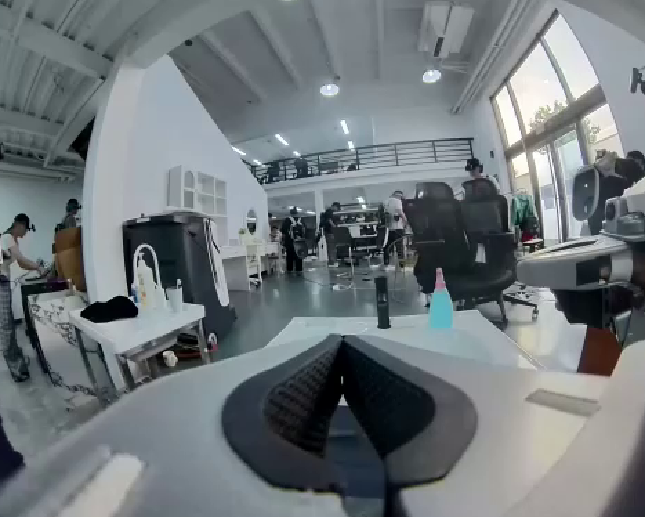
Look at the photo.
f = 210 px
The distance from the camera to the bottle at (x=441, y=302) comes out to 61 centimetres.
The distance between the lens and the point at (x=415, y=332) is 61 centimetres.
By my estimate, the point at (x=205, y=133) is 293 centimetres from the camera.
The camera is separated from the point at (x=263, y=329) by 189 centimetres.
The additional distance from the camera to the point at (x=337, y=98), beyond the point at (x=348, y=65), is 98 centimetres.
The point at (x=406, y=147) is at a depth of 570 centimetres.
